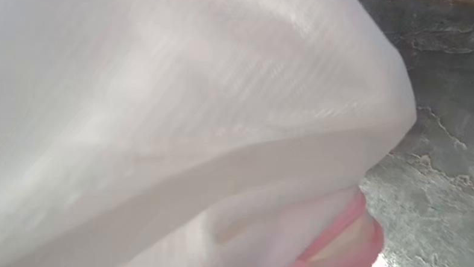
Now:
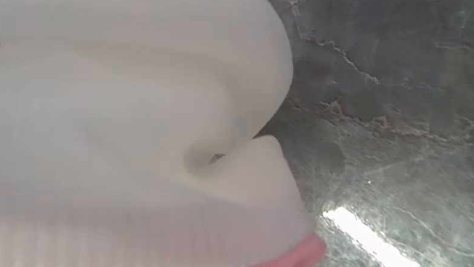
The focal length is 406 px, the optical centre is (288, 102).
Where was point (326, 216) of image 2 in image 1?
[405, 246]
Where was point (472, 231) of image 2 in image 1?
out of view
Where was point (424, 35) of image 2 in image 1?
out of view
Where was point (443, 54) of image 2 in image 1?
out of view
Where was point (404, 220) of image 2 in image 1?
out of view
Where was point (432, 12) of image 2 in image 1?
out of view
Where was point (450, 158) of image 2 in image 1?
out of view
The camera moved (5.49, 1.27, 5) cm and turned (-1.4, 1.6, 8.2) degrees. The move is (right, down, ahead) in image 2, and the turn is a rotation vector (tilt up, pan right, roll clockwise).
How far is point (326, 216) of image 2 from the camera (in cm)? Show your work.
Same point in image 1: (405, 246)
Lens distortion: small, but non-square pixels can throw off triangulation
Estimated depth ≈ 19.2 cm
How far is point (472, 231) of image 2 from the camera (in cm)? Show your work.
Same point in image 1: out of view, so can't triangulate
Estimated depth ≈ 15.6 cm
